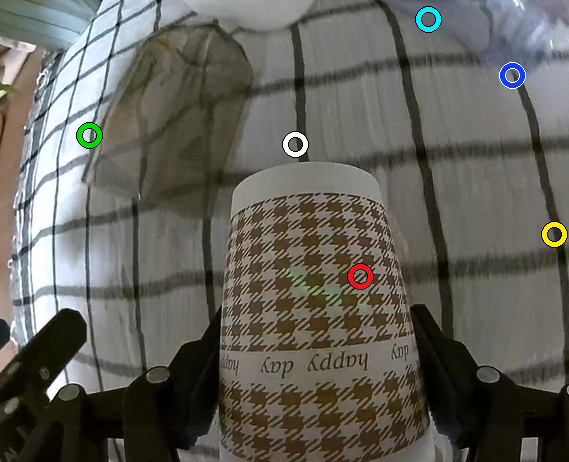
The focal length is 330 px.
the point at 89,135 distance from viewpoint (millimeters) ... 233
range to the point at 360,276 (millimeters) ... 77
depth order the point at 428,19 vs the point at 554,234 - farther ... point at 428,19
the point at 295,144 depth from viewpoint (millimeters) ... 158
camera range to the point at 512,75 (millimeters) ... 119
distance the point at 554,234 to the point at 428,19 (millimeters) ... 123
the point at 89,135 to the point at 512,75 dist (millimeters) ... 302
